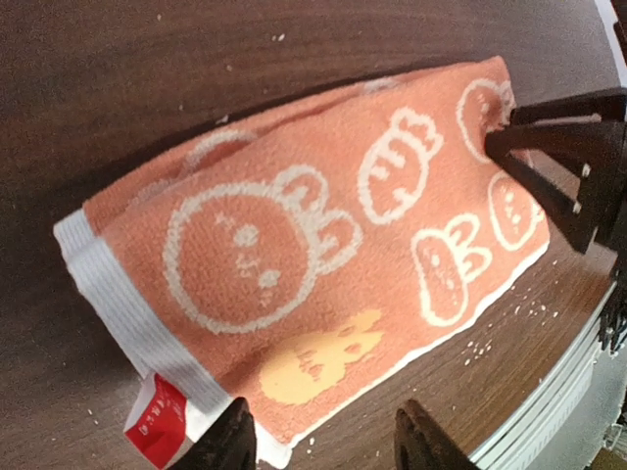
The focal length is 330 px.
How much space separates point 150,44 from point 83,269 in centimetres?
9.2

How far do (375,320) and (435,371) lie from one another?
0.081 m

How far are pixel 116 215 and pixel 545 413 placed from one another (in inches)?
16.36

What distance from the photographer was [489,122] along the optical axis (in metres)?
0.170

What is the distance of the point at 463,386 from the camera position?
20.1 centimetres

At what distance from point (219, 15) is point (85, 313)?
13.6cm

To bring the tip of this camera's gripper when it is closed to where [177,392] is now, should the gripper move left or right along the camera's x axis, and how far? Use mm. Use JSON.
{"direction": "left", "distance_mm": 54}

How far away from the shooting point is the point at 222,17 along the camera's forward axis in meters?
0.115

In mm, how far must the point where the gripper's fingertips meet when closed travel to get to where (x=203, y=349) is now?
49

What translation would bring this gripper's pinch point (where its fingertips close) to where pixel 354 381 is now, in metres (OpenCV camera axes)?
(0.013, 0.007, 0.044)

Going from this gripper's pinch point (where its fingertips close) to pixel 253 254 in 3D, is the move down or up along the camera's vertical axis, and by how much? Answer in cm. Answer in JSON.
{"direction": "up", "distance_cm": 5.0}

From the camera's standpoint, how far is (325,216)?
0.418 feet

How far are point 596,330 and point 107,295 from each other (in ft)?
1.645

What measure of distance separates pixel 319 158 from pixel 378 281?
0.057m

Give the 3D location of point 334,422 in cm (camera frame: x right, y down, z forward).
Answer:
(0.7, 9.5, 15.9)

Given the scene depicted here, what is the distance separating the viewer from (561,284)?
0.252m

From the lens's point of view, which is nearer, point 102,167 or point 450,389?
point 102,167

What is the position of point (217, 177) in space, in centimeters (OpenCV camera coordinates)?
(-3.5, -2.3, 10.7)

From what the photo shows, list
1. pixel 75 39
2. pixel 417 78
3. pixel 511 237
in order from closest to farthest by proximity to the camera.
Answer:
pixel 75 39 → pixel 417 78 → pixel 511 237

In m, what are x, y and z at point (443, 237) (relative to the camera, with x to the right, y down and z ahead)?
(0.062, -0.004, 0.160)

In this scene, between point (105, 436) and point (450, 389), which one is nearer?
point (105, 436)

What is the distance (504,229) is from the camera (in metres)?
0.182

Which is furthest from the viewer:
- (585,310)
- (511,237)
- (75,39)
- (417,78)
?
(585,310)

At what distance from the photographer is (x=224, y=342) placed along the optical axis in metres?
0.113

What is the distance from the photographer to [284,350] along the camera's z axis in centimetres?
12.2

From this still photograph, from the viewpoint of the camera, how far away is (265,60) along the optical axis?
0.126 meters

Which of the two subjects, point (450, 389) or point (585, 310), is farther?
point (585, 310)
